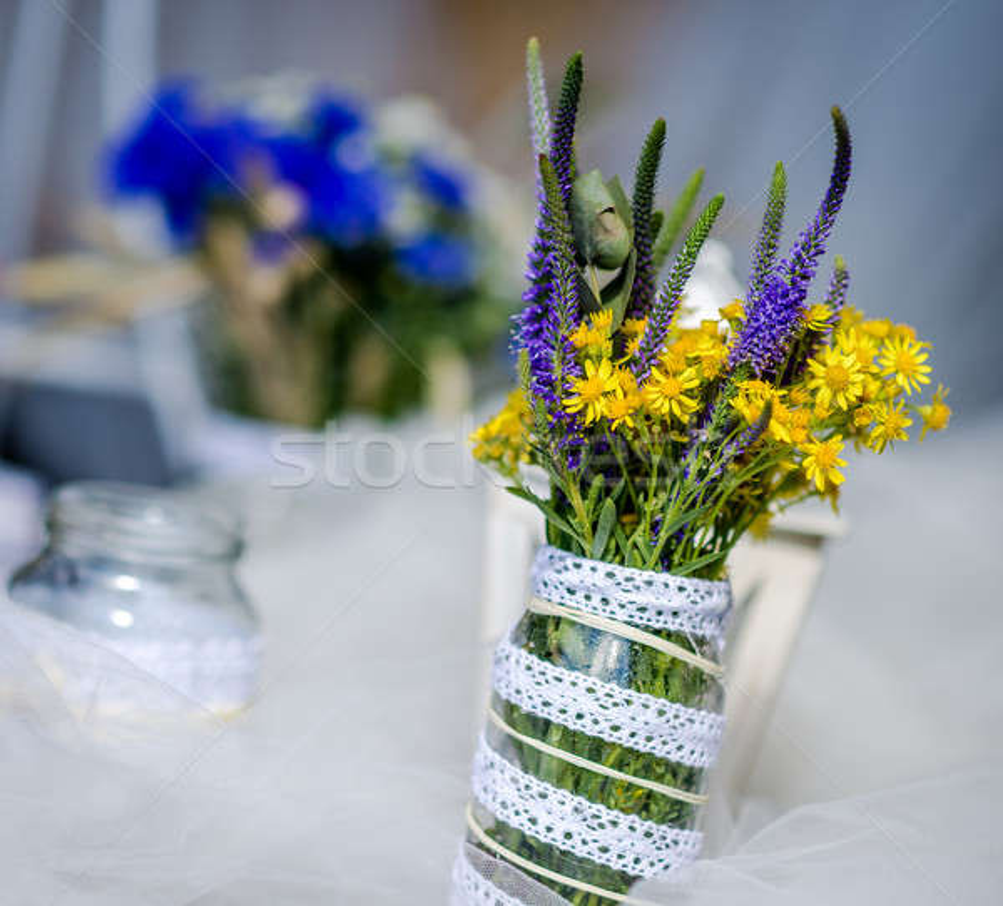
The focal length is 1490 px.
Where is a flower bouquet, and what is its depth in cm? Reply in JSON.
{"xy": [323, 243], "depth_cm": 94.3}
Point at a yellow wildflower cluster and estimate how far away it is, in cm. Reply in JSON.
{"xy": [696, 373], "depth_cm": 48.1}
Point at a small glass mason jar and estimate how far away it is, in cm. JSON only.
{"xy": [147, 595], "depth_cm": 60.2}
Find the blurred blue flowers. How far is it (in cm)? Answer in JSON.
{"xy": [305, 166], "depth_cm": 91.9}
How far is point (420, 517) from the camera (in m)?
0.876
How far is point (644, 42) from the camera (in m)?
1.150
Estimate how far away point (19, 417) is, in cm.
123.8
